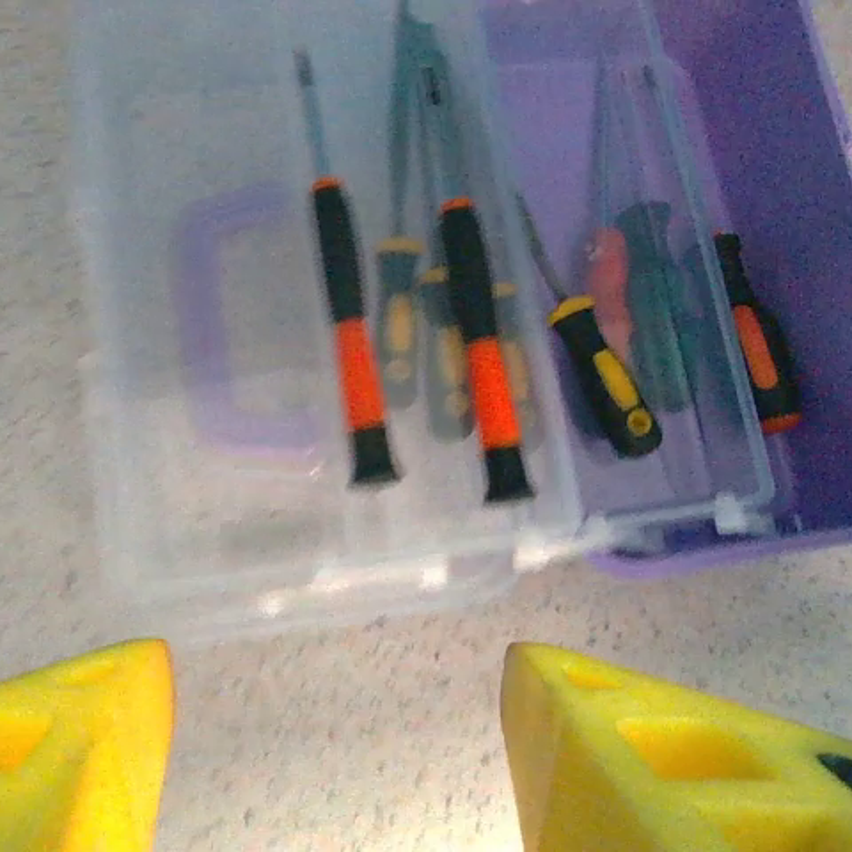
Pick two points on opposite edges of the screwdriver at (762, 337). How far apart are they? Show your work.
True size: about 9.6 cm
Edge pixels: (737, 237), (786, 429)
Size in the image = sqrt((786 - 737)^2 + (429 - 237)^2) = 198 px
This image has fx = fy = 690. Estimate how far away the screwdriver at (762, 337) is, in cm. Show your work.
Depth = focal length * true size / size in the image = 690 * 9.6 / 198 = 33.5 cm
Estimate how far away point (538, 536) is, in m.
0.19
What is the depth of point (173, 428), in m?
0.31
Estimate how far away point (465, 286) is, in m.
0.21
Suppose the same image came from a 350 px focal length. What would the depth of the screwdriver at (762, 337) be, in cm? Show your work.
Depth = focal length * true size / size in the image = 350 * 9.6 / 198 = 17.0 cm
